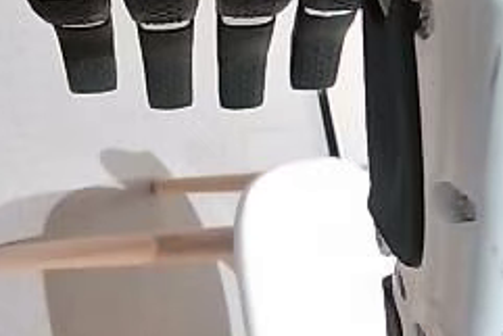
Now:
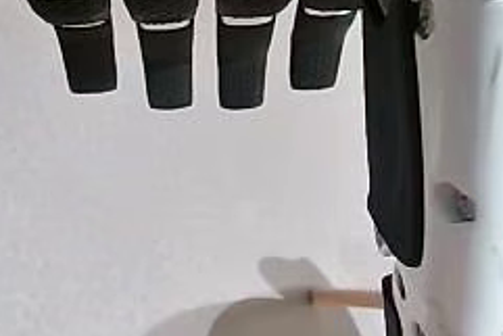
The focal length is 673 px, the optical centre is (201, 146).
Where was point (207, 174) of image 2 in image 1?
[43, 58]
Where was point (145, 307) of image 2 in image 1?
out of view
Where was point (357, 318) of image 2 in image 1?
[196, 202]
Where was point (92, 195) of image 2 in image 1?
out of view
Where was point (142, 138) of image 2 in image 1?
out of view
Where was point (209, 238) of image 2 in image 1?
[46, 124]
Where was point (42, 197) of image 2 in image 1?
out of view
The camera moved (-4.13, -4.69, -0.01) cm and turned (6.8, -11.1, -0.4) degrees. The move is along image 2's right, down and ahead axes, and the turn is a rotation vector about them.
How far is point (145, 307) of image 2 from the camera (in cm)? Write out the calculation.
Match in image 1: out of view, so can't triangulate
Depth by eye ≈ 79.7 cm
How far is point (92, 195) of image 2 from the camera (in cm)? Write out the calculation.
Match in image 1: out of view, so can't triangulate
Depth by eye ≈ 79.1 cm
